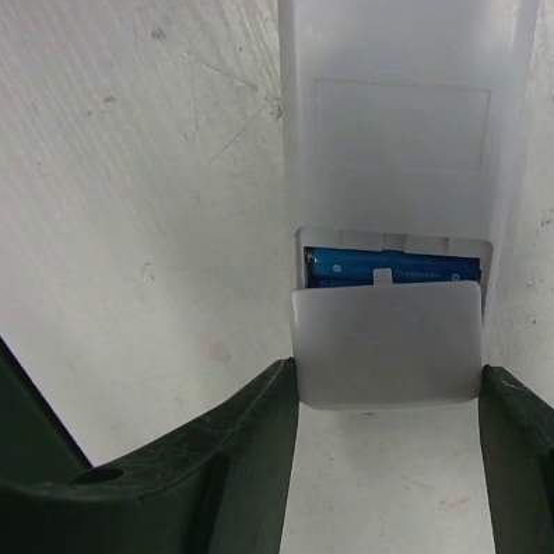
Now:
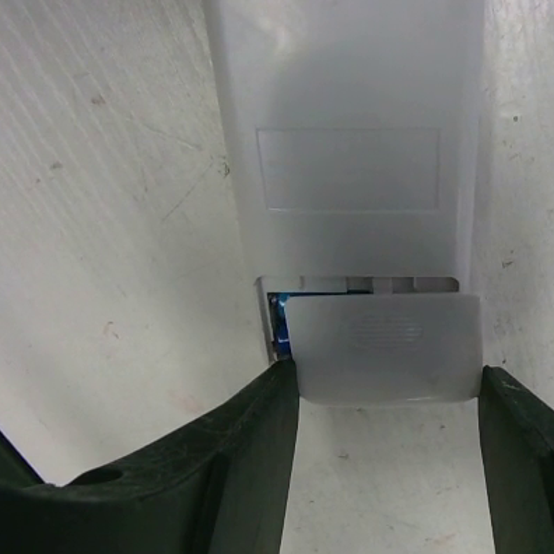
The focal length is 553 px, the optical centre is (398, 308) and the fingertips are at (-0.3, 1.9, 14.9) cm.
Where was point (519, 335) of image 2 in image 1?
[551, 295]
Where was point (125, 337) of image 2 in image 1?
[161, 280]
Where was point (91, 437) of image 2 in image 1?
[117, 382]
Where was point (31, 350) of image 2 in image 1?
[65, 288]
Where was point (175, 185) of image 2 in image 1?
[226, 125]
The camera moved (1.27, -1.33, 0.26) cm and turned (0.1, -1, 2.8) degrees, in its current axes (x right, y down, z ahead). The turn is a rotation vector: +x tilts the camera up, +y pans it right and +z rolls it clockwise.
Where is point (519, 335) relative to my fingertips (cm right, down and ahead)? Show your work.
Match in image 1: (551, 295)
Lens distortion: small
Corrected for the turn = (551, 295) rotated by (-0.1, 1, -2.8) degrees = (561, 288)
Shift in y = 288 - 335 = -47 px
Pixels from centre = 288 - 308 = -20 px
Depth = (focal length * move down - pixels from centre * move ahead) / shift = (553 * (-1.33) - (-20) * 0.26) / (-47) = (-735.49 - (-5.2)) / (-47) = -730.29 / (-47) = 15.5 cm
Right of the camera = (x - centre x) * depth / focal length = (519 - 398) * 15.5 / 553 = 3.4 cm
Down from the camera = (y - centre y) * depth / focal length = (335 - 308) * 15.5 / 553 = 0.8 cm
From the fingertips = (right, down, depth) - fingertips = (3.4, 0.8, 15.5) - (-0.3, 1.9, 14.9) = (3.7, -1.1, 0.6) cm
Would closing now pinch that exact spot? maybe
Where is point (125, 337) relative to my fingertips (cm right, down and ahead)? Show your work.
Match in image 1: (161, 280)
Lens distortion: small
Corrected for the turn = (161, 280) rotated by (-0.1, 1, -2.8) degrees = (171, 292)
Shift in x = 171 - 125 = 46 px
Pixels from centre = 171 - 398 = -227 px
Depth = (focal length * move right - pixels from centre * move ahead) / shift = (553 * 1.27 - (-227) * 0.26) / 46 = (702.31 - (-59.02)) / 46 = 761.33 / 46 = 16.6 cm
Right of the camera = (x - centre x) * depth / focal length = (125 - 398) * 16.6 / 553 = -8.2 cm
Down from the camera = (y - centre y) * depth / focal length = (337 - 308) * 16.6 / 553 = 0.9 cm
From the fingertips = (right, down, depth) - fingertips = (-8.2, 0.9, 16.6) - (-0.3, 1.9, 14.9) = (-7.9, -1.0, 1.7) cm
Would closing now pinch that exact spot? no
